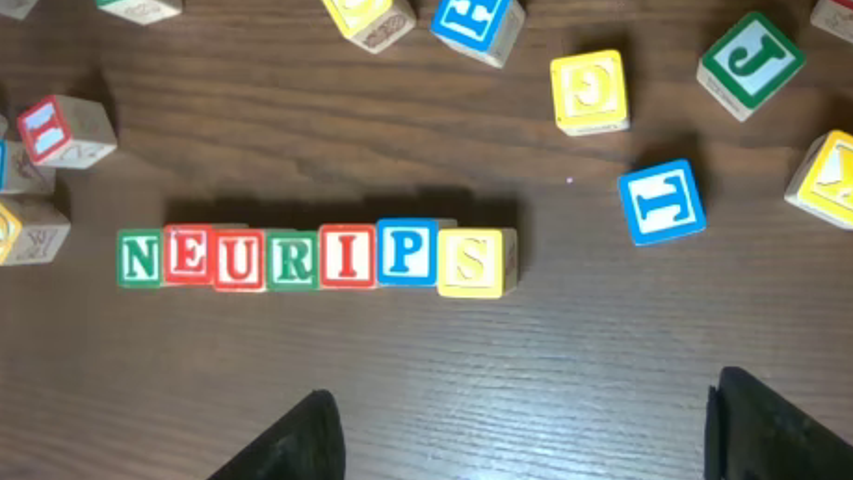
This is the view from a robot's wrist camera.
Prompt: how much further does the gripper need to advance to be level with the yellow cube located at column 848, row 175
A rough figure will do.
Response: 15 centimetres.

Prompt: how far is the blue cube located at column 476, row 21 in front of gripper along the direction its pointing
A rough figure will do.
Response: 21 centimetres.

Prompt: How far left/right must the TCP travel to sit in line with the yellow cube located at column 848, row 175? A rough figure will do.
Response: 13 centimetres to the right.

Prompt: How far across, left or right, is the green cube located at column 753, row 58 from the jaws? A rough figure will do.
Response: 10 centimetres to the right.

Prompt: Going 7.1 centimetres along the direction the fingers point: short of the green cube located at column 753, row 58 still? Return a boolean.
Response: True

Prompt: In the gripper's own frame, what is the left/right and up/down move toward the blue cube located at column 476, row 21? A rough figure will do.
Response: 2 centimetres to the left and 4 centimetres up.

